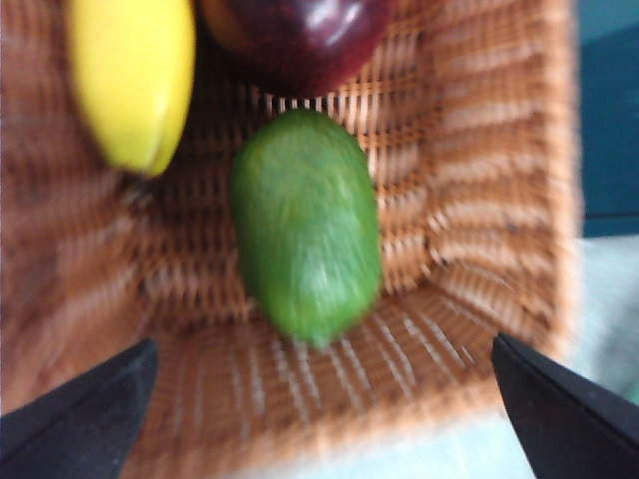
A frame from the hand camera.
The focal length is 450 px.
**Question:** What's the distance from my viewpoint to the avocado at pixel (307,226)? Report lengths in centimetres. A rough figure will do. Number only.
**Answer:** 16

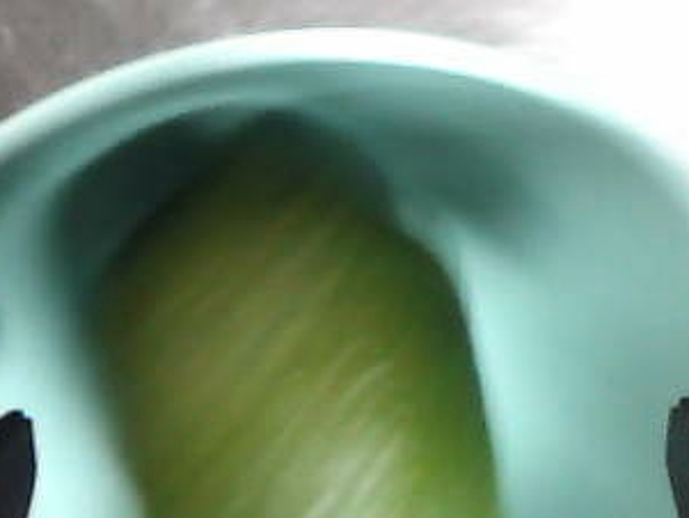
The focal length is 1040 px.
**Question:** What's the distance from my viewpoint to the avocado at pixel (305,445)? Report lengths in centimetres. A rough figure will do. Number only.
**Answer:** 12

